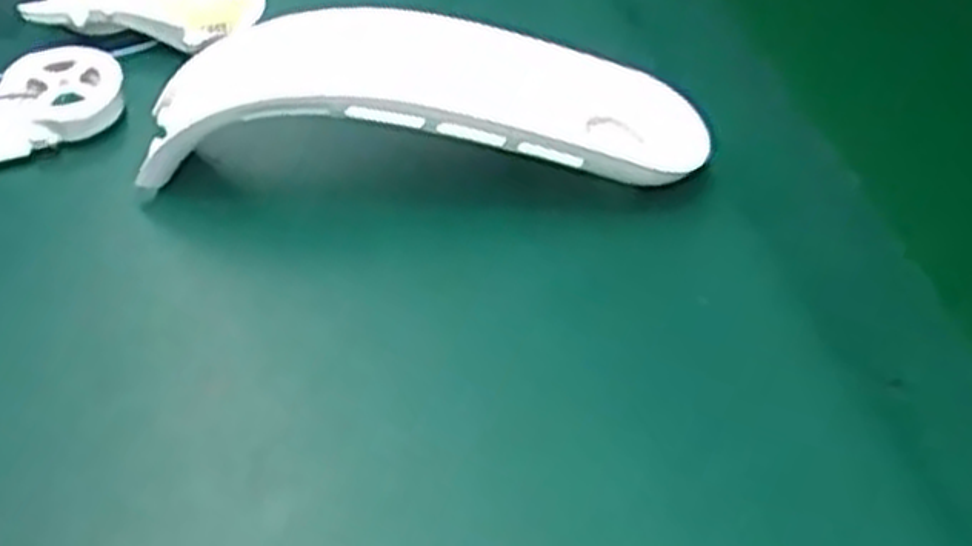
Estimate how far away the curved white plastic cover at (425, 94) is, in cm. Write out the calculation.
Edges: (154, 119), (702, 116)
Physical size ≈ 19.4 cm
Size in the image = √((702 − 154)² + (119 − 116)²) = 548 px
Focal length ≈ 1190 px
Depth = focal length × physical size ÷ size in the image = 1190 × 19.4 ÷ 548 = 42.1 cm
